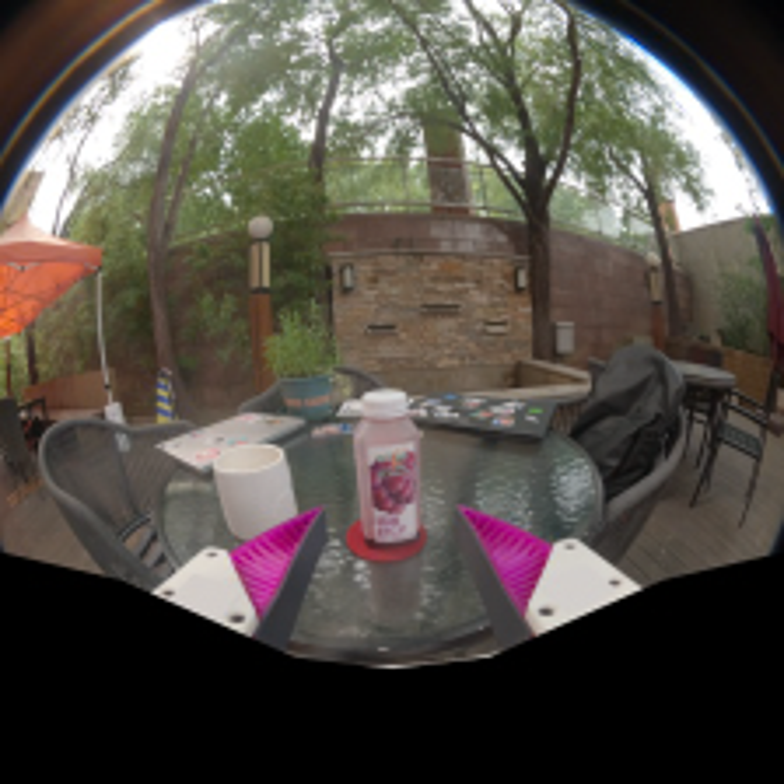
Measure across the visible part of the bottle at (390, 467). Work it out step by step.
Physical size ≈ 5.6 cm
Opposite edges: (358, 467), (418, 467)
Apparent size = 418 - 358 = 60 px
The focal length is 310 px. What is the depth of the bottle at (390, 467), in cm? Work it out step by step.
Distance = focal length * physical size / apparent size = 310 * 5.6 / 60 = 28.9 cm
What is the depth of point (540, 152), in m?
2.634
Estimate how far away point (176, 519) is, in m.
0.304
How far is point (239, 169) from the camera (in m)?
2.402
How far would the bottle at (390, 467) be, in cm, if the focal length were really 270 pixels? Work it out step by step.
Distance = focal length * physical size / apparent size = 270 * 5.6 / 60 = 25.2 cm
